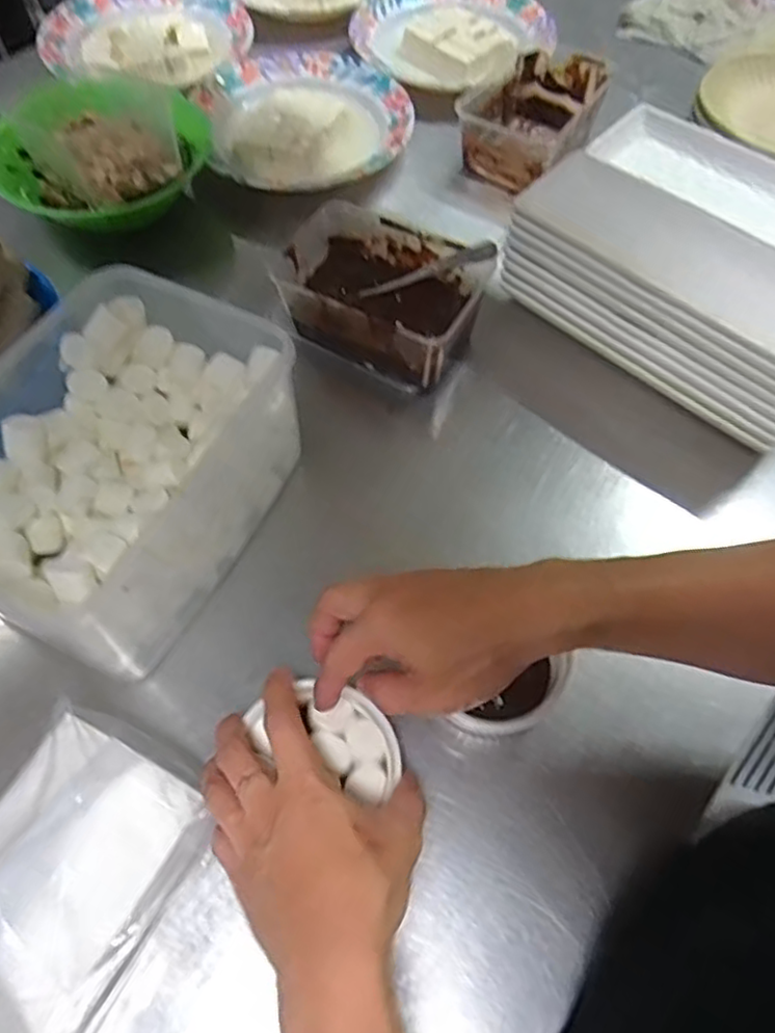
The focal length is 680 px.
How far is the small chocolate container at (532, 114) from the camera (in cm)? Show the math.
Edge pixels: (464, 167), (605, 64)
True size ≈ 19.1 cm
Size in pixels = √((605 − 464)² + (167 − 64)²) = 175 px
Distance = focal length × true size ÷ size in pixels = 680 × 19.1 ÷ 175 = 74.2 cm
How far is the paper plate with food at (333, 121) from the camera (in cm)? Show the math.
Edge pixels: (186, 95), (409, 96)
True size ≈ 24.7 cm
Size in pixels = √((409 − 186)² + (96 − 95)²) = 223 px
Distance = focal length × true size ÷ size in pixels = 680 × 24.7 ÷ 223 = 75.3 cm
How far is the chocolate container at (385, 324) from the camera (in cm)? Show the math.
Edge pixels: (283, 261), (474, 326)
True size ≈ 17.9 cm
Size in pixels = √((474 − 283)² + (326 − 261)²) = 202 px
Distance = focal length × true size ÷ size in pixels = 680 × 17.9 ÷ 202 = 60.3 cm
